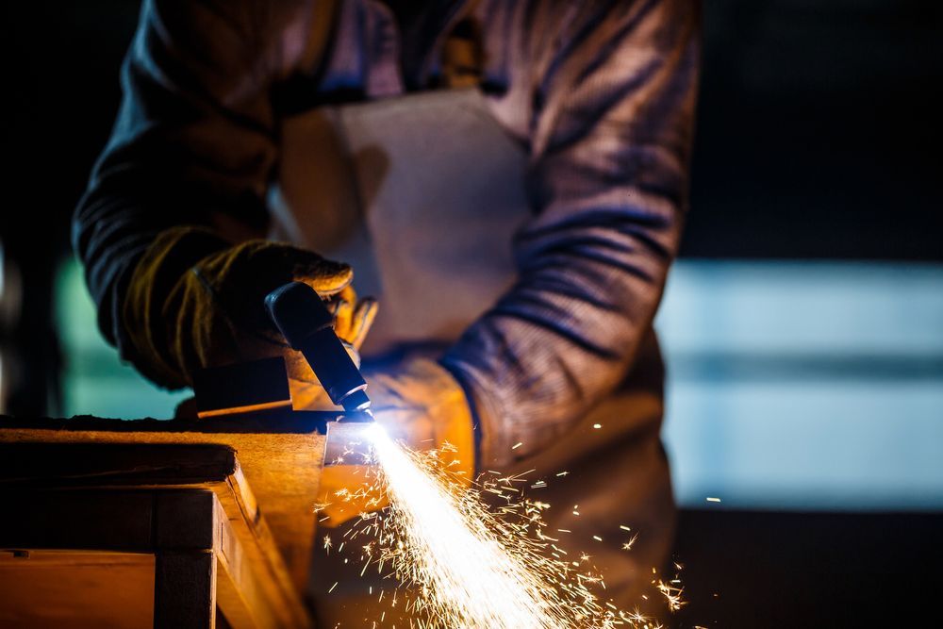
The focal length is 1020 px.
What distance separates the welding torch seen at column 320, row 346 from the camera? 79.3 centimetres
